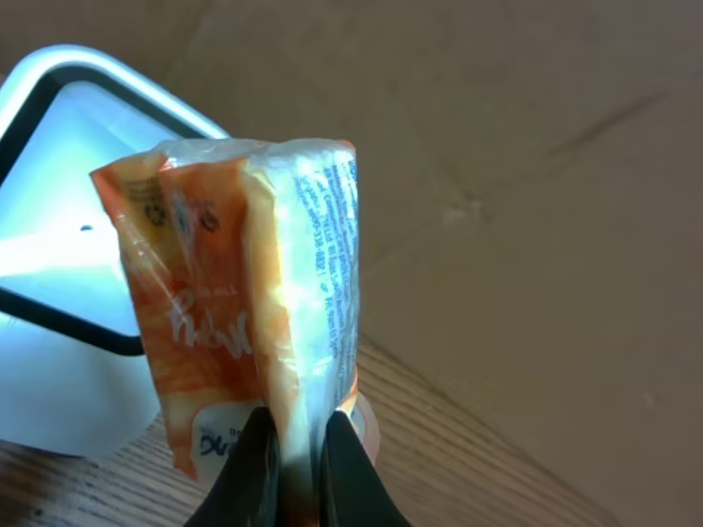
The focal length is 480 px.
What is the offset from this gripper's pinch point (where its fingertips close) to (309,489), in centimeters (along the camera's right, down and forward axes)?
(0.2, 0.3, -1.6)

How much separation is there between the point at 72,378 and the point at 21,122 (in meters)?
0.08

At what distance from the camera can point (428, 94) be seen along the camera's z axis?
19.5 centimetres

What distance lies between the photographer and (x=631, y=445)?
0.35 meters

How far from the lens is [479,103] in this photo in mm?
193

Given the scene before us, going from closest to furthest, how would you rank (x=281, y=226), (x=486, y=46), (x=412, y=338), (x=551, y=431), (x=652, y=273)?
(x=281, y=226)
(x=486, y=46)
(x=652, y=273)
(x=412, y=338)
(x=551, y=431)

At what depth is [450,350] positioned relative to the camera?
0.32m

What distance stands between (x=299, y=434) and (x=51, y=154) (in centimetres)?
11.8

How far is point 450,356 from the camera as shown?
32.1 cm

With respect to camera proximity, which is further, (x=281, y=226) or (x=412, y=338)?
(x=412, y=338)

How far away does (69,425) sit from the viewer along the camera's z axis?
146mm

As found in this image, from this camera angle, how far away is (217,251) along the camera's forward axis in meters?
0.08

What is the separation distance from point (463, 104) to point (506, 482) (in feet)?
0.93

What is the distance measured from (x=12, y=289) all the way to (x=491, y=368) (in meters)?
0.28

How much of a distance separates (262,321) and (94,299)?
9.0 centimetres

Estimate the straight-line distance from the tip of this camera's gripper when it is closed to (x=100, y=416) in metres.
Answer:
0.09

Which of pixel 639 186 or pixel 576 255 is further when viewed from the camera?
pixel 576 255

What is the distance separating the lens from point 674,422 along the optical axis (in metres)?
0.32

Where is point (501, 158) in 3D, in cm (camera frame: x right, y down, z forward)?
(6.3, -4.5, 20.9)

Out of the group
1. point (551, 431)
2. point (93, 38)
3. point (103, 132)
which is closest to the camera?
point (103, 132)

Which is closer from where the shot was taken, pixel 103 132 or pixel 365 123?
pixel 103 132

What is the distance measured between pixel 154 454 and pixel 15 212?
12.0 cm

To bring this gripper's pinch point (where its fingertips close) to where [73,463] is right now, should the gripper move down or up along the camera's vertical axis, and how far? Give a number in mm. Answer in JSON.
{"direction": "down", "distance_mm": 44}

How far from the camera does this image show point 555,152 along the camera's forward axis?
0.20 meters

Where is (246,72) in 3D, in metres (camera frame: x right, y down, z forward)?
(-0.046, -0.083, 0.203)

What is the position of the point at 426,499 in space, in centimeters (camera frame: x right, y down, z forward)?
(4.5, 14.5, 29.6)

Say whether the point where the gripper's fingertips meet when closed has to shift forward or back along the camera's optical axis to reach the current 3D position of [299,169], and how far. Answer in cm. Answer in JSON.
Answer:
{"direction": "back", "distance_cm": 1.9}
